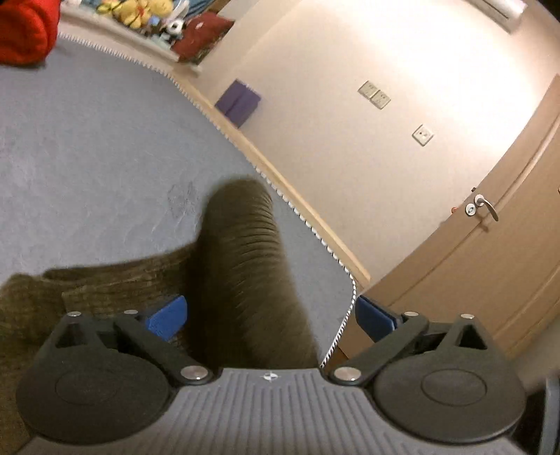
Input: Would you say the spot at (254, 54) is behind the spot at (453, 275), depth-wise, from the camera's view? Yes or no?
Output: Yes
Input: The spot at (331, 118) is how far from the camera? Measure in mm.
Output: 1361 mm
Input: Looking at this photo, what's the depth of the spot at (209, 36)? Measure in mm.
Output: 1174 mm
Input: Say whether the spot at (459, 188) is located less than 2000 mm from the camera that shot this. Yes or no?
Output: Yes
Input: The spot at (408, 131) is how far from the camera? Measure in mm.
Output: 1231 mm
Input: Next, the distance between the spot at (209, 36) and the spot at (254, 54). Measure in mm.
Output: 375 mm
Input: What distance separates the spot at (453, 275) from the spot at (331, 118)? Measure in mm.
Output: 1051 mm
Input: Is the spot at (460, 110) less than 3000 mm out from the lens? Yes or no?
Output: Yes
